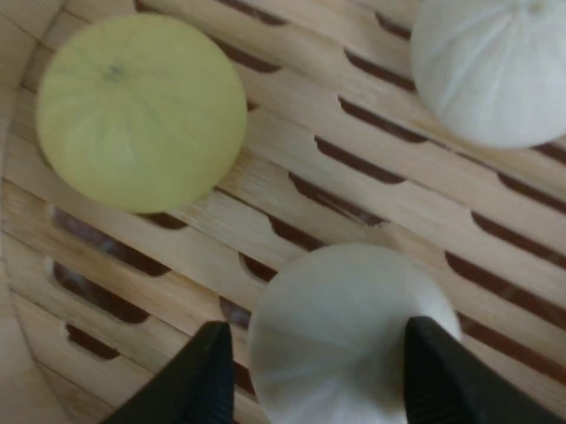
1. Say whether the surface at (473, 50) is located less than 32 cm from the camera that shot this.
Yes
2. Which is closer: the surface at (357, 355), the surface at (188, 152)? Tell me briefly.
The surface at (357, 355), by the look of it.
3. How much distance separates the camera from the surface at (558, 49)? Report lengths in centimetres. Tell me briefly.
12.3 cm, roughly.
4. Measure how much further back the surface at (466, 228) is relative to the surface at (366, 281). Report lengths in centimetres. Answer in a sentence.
The gap is 3.0 cm.
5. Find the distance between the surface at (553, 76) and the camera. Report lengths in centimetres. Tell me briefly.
Somewhere near 12.4 cm.
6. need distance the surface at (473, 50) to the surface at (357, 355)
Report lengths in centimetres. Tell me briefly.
7.7 cm
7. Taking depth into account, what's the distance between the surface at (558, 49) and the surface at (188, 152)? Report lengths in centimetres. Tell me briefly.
About 9.2 cm, straight-line.
